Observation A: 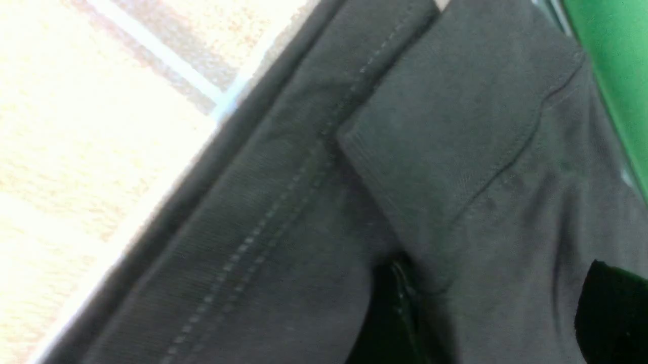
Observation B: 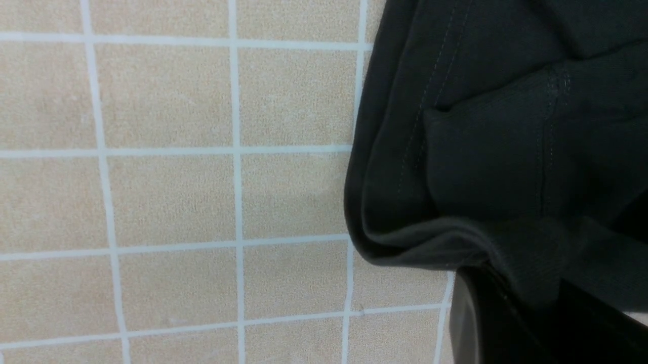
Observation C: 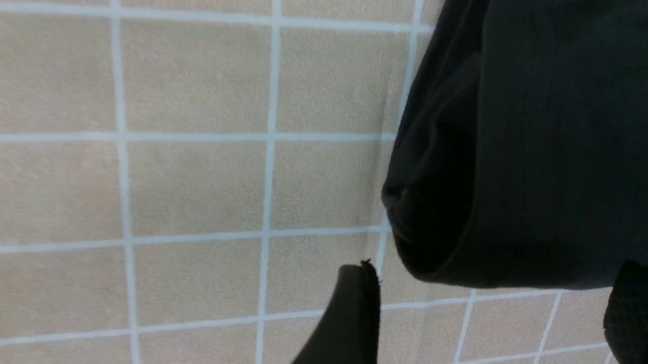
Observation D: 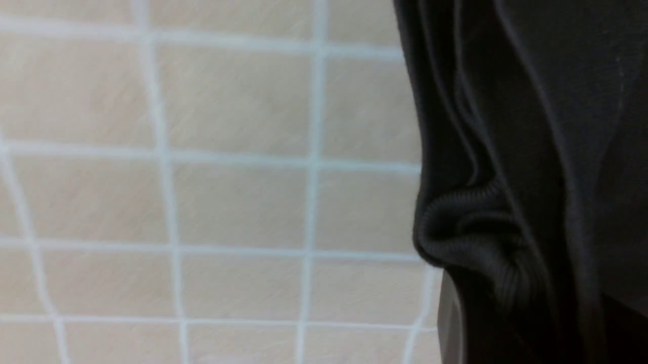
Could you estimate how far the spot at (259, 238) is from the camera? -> 16.3 cm, roughly.
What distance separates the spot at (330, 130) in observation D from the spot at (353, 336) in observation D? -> 9.7 cm
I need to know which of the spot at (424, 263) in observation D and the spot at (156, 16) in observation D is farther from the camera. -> The spot at (424, 263) in observation D is further.
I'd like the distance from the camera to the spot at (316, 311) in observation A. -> It's about 11.8 cm away.
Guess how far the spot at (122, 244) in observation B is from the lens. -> Around 17.8 cm.
